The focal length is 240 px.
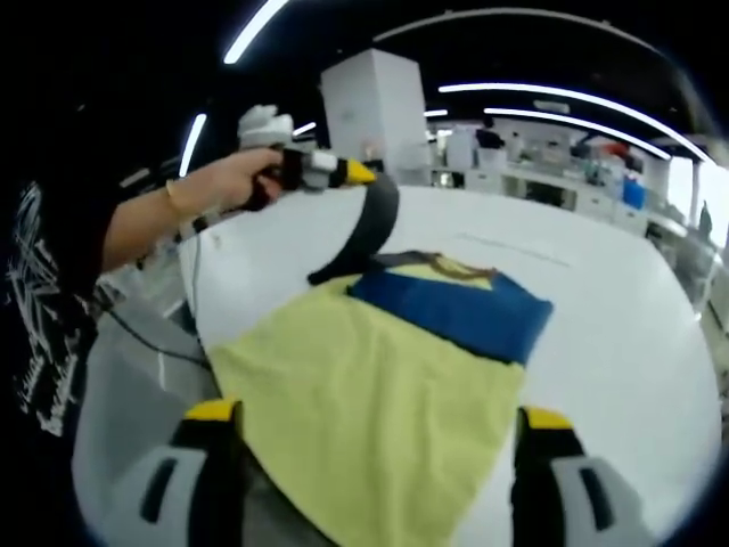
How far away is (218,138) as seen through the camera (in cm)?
321.9

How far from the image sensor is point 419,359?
0.834 ft

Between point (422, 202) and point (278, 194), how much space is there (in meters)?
0.71

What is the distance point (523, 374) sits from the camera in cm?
20.5

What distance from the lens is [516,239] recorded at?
503 mm

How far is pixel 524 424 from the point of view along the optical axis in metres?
0.07

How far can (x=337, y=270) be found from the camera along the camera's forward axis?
0.43 m

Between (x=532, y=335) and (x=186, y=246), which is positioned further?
(x=186, y=246)

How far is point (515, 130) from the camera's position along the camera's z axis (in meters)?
3.61

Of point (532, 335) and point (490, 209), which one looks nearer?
point (532, 335)

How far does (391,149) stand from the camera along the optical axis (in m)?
2.53

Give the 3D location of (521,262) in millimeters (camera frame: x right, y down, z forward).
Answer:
(293, -61, 412)

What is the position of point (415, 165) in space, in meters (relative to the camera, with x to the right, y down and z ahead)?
(0.485, -1.504, 2.522)

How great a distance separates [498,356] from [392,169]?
2.85m

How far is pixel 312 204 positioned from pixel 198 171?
955 mm

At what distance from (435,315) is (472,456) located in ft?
0.62

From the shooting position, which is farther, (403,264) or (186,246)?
(186,246)

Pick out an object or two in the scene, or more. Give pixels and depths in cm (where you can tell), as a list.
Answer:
- blue panel [456, 308]: 31.6 cm
- dark sleeve [370, 234]
- yellow garment [376, 410]: 21.1 cm
